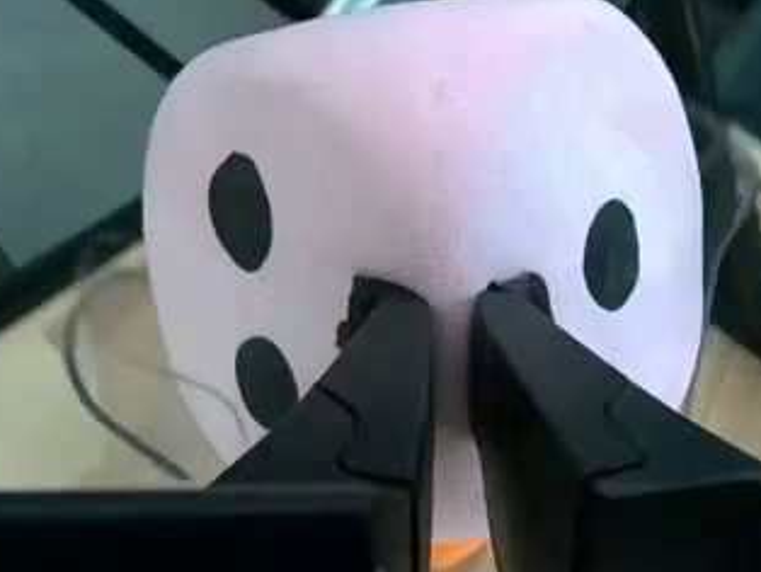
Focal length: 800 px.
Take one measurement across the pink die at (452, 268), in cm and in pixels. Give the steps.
Physical size ≈ 10.7 cm
Endpoints: (156, 297), (702, 245)
Size in pixels = √((702 - 156)² + (297 - 245)²) = 548 px
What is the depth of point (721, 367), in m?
0.391
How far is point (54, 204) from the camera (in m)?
1.364
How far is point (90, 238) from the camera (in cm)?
33.1
